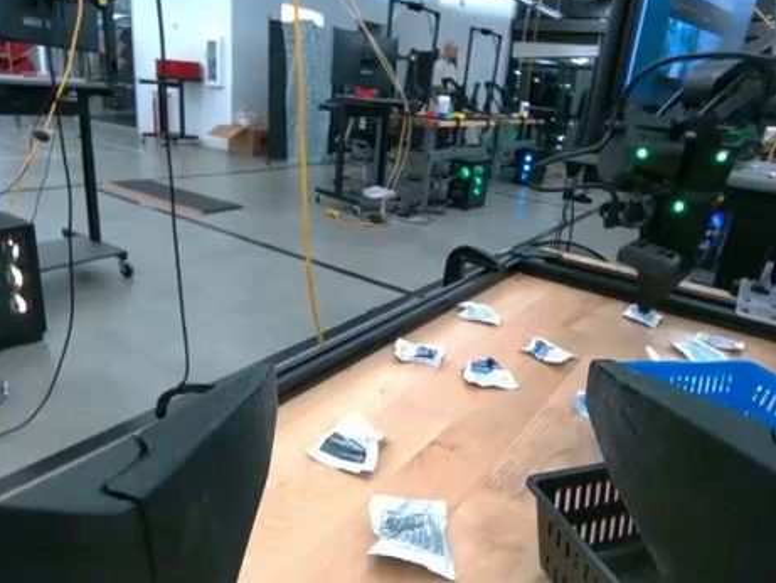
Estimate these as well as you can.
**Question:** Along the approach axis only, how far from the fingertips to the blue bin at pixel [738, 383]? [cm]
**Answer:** 28.4

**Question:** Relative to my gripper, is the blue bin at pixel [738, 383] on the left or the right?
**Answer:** right

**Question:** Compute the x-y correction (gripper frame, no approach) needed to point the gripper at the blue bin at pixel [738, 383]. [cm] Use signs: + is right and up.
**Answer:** [27.7, -16.6]

